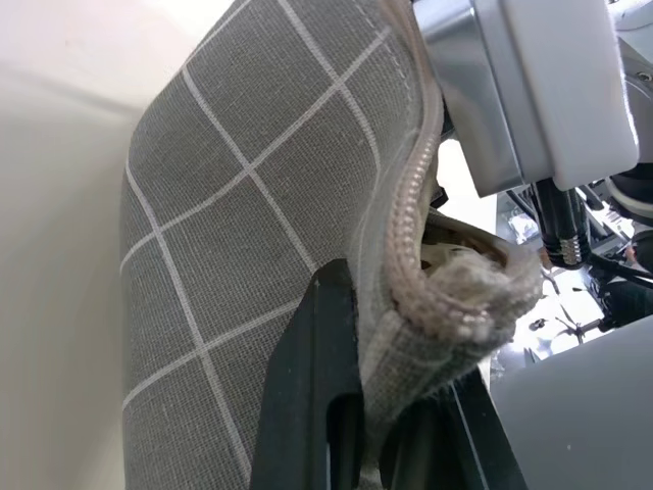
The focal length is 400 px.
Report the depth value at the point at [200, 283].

Its depth is about 10.9 cm.

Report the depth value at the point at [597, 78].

Its depth is about 6.8 cm.

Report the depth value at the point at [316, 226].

Its depth is about 10.1 cm.

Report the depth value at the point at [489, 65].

Its depth is about 6.8 cm.

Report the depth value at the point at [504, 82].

Its depth is about 6.8 cm.

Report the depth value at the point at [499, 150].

Its depth is about 7.3 cm.

